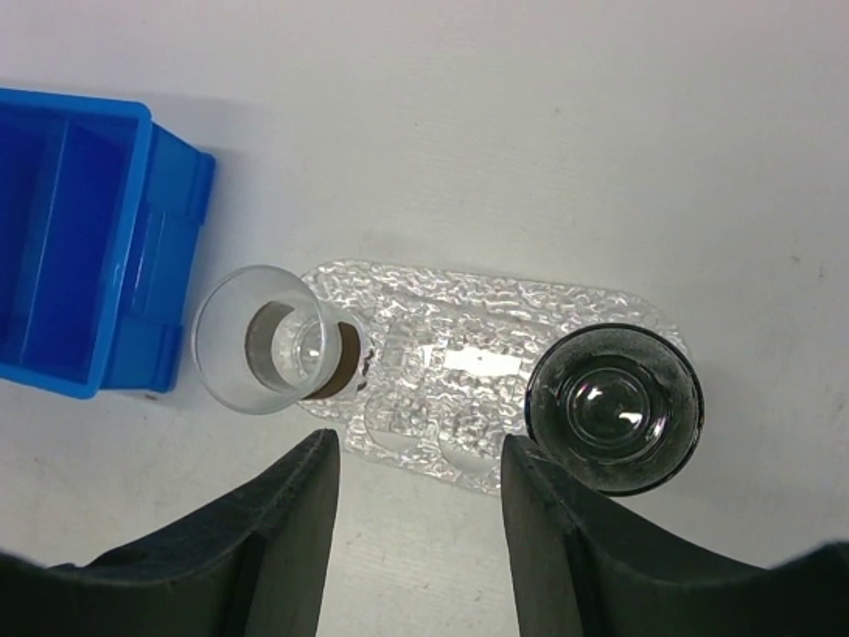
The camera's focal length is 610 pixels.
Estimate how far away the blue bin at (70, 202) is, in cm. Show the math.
True size ≈ 19.9 cm
Opposite edges: (46, 389), (77, 98)
Apparent size = √((77 − 46)² + (389 − 98)²) = 293 px
Depth = focal length × true size / apparent size = 610 × 19.9 / 293 = 41.4 cm
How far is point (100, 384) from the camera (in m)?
0.396
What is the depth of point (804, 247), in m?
0.373
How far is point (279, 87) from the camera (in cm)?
46.6
